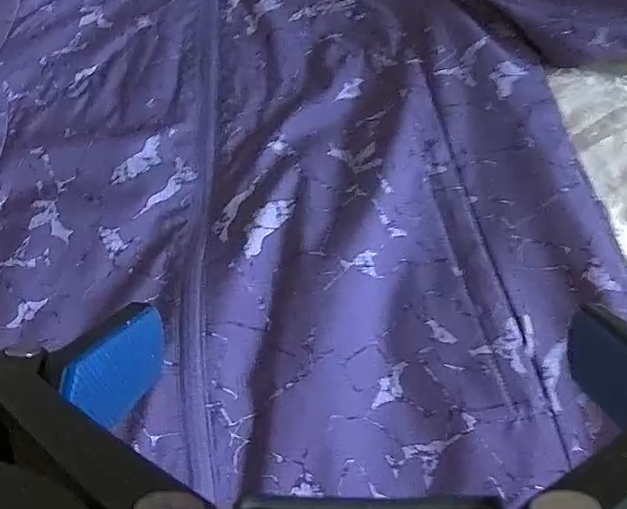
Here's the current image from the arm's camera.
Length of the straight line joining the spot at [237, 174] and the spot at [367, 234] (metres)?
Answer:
0.087 metres.
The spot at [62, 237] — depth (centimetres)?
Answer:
37.4 centimetres.
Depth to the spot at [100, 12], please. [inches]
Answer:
18.6 inches.
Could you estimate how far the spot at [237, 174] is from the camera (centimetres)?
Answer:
38.9 centimetres.
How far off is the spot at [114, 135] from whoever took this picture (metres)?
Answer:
0.410 metres.
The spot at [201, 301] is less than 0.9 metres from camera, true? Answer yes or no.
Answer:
Yes.
